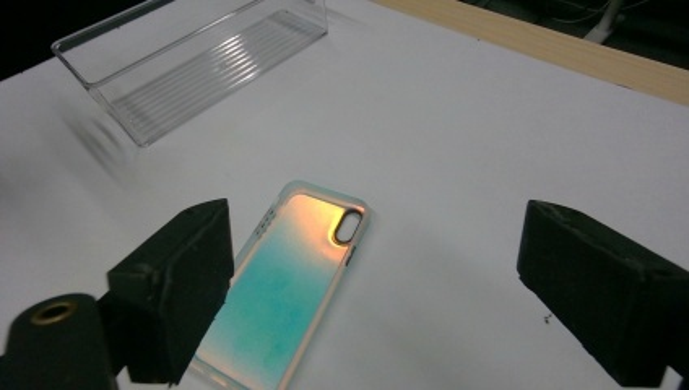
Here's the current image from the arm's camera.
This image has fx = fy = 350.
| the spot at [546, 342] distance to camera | 0.206 metres. |
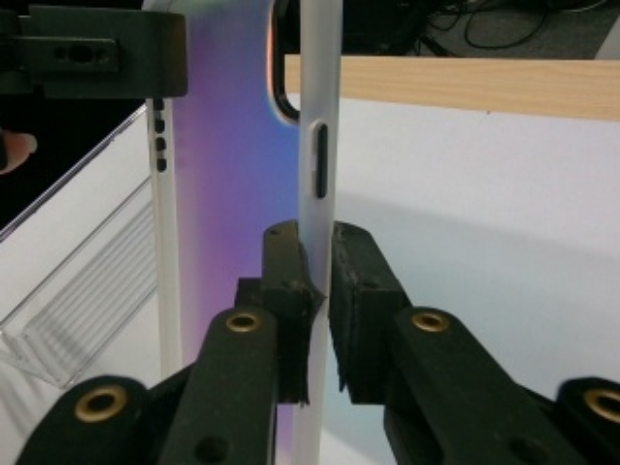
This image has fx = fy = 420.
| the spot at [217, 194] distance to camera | 0.120 metres. |
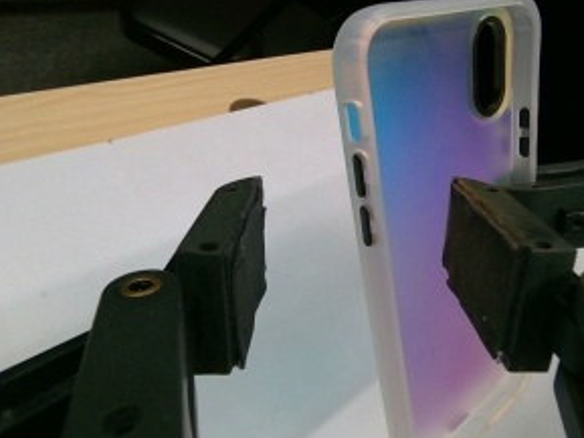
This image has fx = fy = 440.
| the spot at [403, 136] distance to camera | 0.117 metres. |
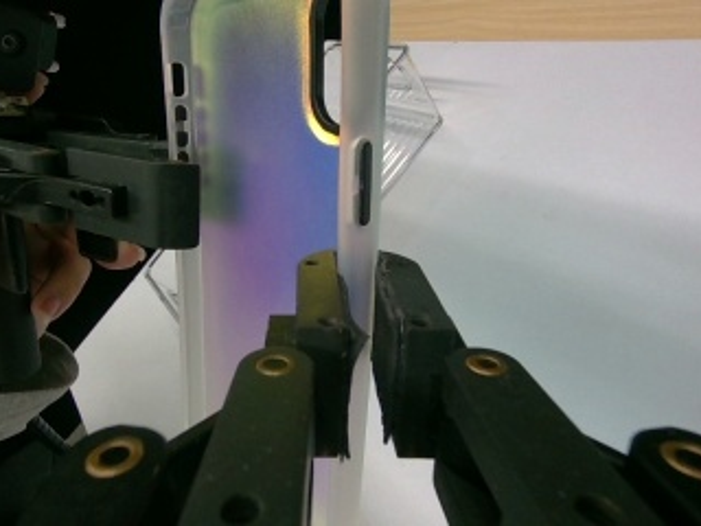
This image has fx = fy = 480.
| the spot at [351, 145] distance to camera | 0.073 metres. |
